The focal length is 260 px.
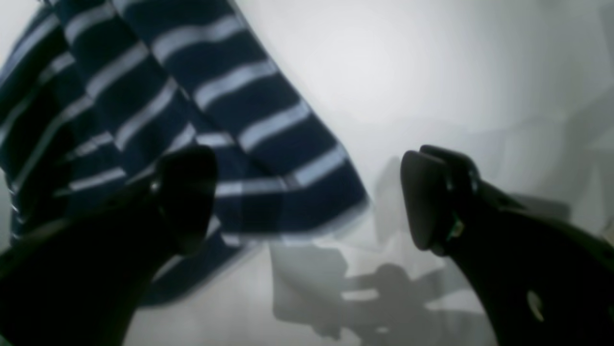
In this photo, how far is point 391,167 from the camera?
117mm

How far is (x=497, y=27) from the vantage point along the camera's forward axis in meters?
0.091

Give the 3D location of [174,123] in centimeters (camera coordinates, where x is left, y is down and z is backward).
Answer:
(8.5, -3.2, -16.0)

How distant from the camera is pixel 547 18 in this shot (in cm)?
8.5

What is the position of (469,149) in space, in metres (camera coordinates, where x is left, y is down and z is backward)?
(-0.062, -0.010, -0.103)

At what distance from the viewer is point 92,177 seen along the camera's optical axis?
0.184 m

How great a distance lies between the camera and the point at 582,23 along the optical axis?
0.270ft

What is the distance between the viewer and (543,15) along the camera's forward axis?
8.6 centimetres

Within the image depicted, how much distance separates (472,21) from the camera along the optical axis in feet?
0.306

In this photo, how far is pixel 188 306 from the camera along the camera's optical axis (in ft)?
0.615

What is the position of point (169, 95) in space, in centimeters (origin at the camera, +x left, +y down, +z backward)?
(8.7, -4.9, -15.8)

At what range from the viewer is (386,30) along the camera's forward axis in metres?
0.106
